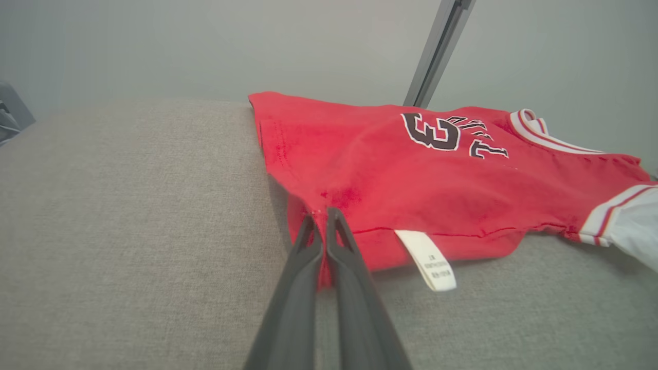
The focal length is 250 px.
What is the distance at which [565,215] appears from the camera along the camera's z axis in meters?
0.221

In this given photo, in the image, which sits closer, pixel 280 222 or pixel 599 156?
pixel 280 222

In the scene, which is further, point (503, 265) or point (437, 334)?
point (503, 265)

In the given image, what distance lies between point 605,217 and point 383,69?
0.490m

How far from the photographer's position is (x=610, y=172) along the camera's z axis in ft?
0.882

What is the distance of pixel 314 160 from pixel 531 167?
0.779 ft

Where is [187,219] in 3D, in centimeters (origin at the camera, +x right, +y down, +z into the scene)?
(-10.5, 1.7, 18.5)

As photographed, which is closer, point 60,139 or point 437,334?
point 437,334

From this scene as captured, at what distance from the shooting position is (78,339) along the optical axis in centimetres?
12.8

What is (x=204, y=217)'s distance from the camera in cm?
18.8

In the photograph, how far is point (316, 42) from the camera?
1.708 feet

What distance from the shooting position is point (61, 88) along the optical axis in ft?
1.774

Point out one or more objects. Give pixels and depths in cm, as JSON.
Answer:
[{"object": "garment", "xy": [437, 175], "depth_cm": 20.6}]

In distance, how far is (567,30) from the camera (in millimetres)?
530

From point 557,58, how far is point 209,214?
81.8 centimetres

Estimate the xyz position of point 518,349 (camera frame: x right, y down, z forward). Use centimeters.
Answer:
(11.6, 9.4, 15.0)

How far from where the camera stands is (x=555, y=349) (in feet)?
0.499

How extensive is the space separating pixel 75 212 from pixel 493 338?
0.993 ft
